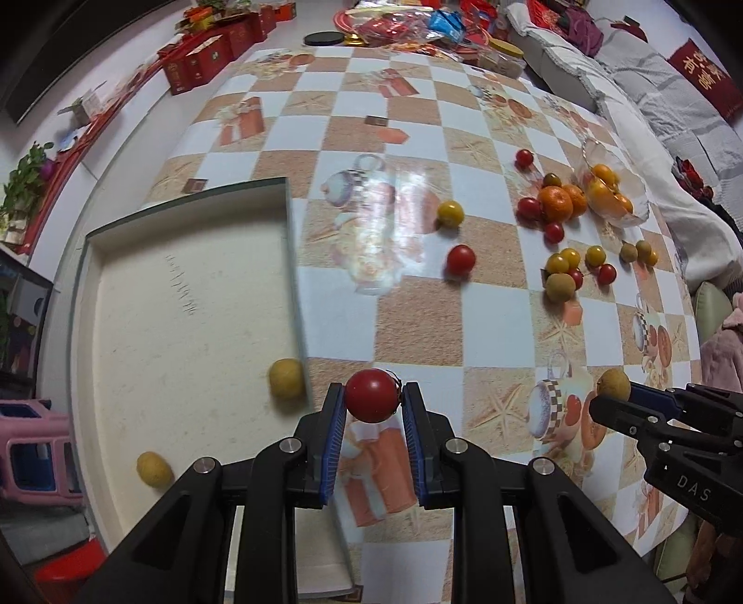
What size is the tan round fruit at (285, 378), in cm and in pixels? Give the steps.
Physical size ≈ 2.5 cm
Edges: (283, 358), (288, 399)
Size in the image = √((288 − 283)² + (399 − 358)²) = 41 px
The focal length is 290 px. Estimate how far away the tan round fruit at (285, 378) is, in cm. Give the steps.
Distance = focal length × physical size / size in the image = 290 × 2.5 / 41 = 17.7 cm
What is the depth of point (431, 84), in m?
0.30
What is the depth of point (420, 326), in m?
0.20
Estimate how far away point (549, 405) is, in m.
0.19
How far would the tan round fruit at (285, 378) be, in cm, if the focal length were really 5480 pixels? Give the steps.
Distance = focal length × physical size / size in the image = 5480 × 2.5 / 41 = 334.1 cm
